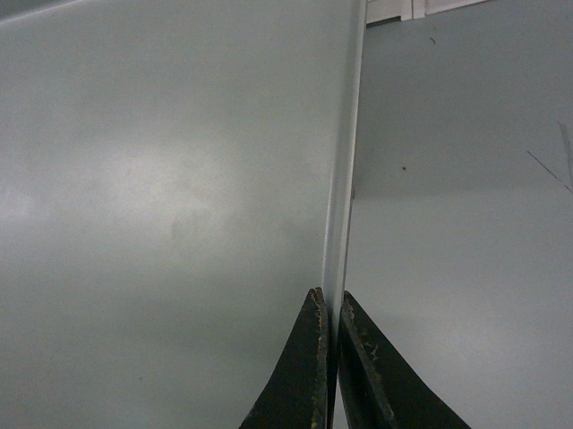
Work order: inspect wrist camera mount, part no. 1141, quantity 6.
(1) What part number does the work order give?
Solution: Part no. 1141
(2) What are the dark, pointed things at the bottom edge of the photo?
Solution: They look like the fingers of the gripper that the camera is mounted on.
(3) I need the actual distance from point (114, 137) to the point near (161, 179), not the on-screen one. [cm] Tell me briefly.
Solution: Best guess: 3.3 cm.
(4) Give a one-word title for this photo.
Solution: Gripper
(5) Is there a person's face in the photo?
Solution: No, no face is visible.
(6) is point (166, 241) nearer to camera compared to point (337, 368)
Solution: no
